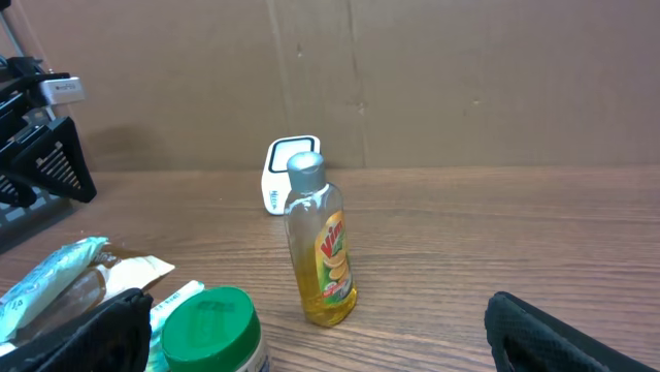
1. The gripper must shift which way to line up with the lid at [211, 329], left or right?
For the lid at [211, 329], it's left.
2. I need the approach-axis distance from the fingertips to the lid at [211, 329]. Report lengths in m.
Something like 0.095 metres.
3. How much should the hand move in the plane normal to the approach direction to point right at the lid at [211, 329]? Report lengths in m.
Move 0.080 metres to the left and 0.115 metres down.
